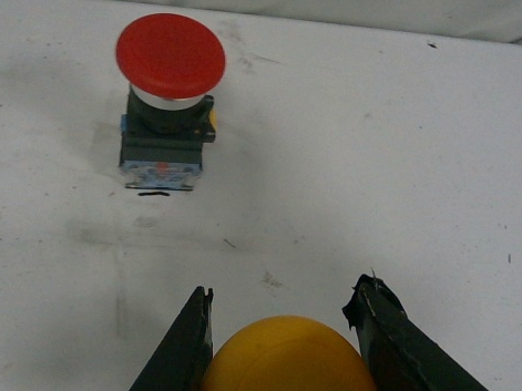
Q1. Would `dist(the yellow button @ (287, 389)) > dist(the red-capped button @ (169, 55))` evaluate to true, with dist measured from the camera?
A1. no

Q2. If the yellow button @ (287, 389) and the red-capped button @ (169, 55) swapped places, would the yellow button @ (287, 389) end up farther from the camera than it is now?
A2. yes

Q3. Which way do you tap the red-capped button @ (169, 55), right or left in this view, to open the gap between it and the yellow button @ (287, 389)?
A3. left

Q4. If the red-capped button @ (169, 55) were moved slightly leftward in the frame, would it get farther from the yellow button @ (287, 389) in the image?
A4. yes

